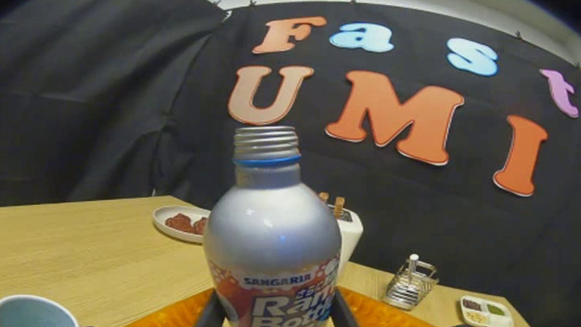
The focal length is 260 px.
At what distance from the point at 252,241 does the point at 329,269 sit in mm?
38

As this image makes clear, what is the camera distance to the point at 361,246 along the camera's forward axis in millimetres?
715

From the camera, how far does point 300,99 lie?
32.98 inches

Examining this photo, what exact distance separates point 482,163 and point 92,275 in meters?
0.918

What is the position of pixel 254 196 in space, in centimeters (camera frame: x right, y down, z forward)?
(-1.4, 1.5, 10.0)

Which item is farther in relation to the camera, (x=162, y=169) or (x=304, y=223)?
(x=162, y=169)

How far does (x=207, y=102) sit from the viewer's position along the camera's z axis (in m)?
0.973

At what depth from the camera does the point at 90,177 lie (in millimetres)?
708

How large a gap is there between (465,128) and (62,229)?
1.004 m

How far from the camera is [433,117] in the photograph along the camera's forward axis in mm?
679

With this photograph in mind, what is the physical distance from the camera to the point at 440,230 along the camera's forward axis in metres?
0.637

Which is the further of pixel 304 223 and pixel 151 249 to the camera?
pixel 151 249

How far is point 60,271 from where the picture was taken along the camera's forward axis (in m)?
0.217

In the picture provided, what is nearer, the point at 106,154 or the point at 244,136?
the point at 244,136

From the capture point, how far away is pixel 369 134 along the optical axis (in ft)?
2.447

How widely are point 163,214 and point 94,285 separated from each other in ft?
1.200

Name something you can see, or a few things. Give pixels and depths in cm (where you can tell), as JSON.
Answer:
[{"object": "silver bottle", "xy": [272, 246], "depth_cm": 9.0}, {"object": "orange coaster", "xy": [167, 323], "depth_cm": 8.5}, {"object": "small white dish", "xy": [487, 312]}, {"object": "wooden table", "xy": [71, 255], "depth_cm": 26.8}, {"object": "pale blue cup", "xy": [33, 323]}, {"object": "small wire rack", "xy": [409, 286]}]

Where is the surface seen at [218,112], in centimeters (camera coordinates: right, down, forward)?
(-26.9, -22.9, 96.2)
